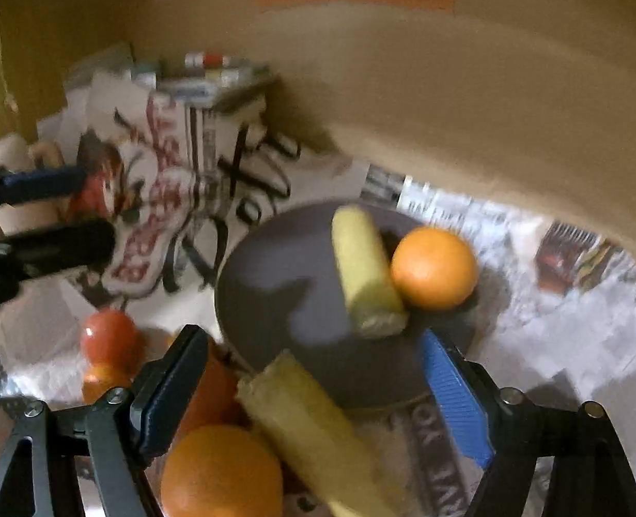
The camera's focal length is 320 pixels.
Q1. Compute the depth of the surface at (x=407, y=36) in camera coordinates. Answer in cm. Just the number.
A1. 23.0

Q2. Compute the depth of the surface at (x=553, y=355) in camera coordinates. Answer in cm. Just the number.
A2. 19.2

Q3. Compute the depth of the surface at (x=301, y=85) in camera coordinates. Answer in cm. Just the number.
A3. 31.3

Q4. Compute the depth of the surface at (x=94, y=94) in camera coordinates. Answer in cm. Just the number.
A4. 26.6

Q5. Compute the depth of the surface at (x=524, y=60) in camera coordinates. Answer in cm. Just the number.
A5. 19.0

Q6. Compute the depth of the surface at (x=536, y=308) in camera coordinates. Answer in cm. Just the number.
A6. 23.2

